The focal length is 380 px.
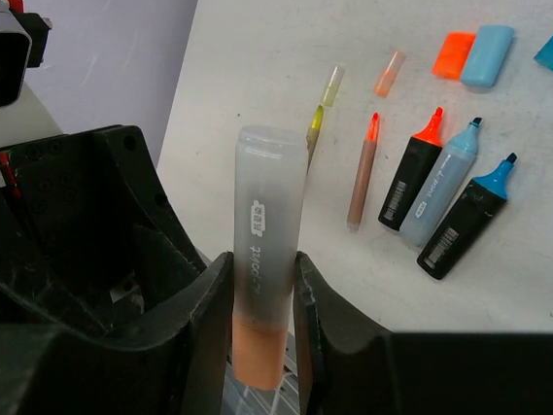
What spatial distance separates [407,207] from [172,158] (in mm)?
505

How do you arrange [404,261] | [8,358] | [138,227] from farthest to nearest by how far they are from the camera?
1. [404,261]
2. [138,227]
3. [8,358]

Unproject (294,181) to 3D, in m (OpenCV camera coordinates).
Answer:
(0.006, -0.008, 0.125)

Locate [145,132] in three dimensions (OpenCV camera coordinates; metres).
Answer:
(-0.262, -0.149, 0.766)

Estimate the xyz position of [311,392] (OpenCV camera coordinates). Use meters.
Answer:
(0.006, 0.034, 0.068)

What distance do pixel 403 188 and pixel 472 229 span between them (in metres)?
0.06

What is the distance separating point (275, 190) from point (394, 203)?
0.21 meters

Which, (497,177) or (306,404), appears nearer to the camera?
(306,404)

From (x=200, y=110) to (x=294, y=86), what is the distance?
238mm

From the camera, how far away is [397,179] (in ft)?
1.01

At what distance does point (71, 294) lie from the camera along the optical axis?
0.14m

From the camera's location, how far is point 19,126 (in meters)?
0.17

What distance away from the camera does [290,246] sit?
0.439ft

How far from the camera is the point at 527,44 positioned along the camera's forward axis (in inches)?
10.15

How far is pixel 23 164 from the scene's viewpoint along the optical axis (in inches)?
6.43

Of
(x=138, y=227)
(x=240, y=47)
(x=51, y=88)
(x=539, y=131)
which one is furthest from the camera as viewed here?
(x=51, y=88)

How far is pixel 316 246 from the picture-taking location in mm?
387

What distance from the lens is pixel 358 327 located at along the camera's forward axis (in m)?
0.08

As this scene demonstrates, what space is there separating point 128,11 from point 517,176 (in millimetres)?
693

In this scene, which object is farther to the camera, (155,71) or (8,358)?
(155,71)

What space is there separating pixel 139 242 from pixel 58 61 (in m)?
0.61

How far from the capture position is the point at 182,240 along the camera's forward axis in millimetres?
190

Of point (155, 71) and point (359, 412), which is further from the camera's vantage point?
point (155, 71)
